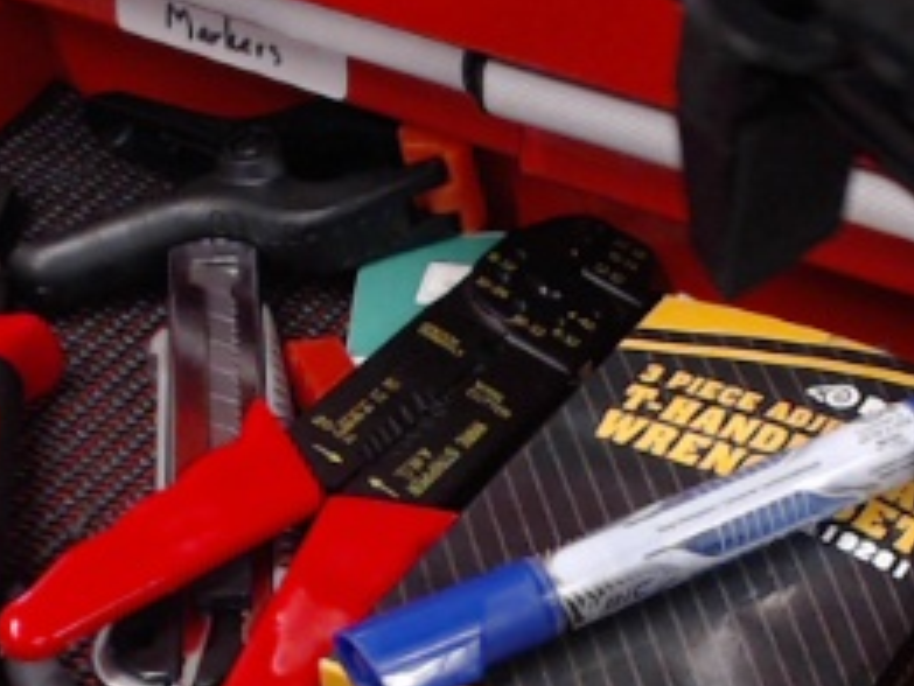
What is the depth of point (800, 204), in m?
0.336
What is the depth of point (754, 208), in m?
0.327
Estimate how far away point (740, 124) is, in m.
0.308
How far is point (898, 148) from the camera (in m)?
0.293
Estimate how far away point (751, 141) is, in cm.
31.3
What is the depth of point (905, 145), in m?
0.292
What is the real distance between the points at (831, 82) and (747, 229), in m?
0.038
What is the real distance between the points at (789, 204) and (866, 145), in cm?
3.7
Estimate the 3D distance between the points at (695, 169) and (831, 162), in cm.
2.7
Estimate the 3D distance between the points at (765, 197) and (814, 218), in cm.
1.8
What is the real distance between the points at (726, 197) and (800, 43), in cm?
2.9
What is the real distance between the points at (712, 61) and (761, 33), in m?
0.008
